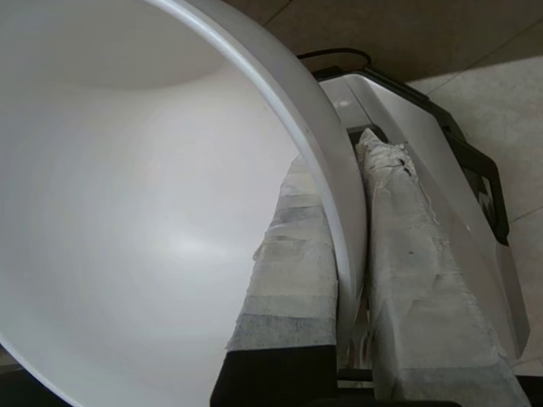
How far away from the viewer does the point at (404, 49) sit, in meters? approximately 0.984 meters
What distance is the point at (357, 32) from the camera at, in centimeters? approximately 100.7 centimeters
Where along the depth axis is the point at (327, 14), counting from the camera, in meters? approximately 1.016 meters
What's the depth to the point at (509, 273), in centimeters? approximately 86.6 centimeters
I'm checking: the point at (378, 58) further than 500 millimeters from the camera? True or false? true
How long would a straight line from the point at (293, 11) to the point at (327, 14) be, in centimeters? approximately 7.7 centimeters
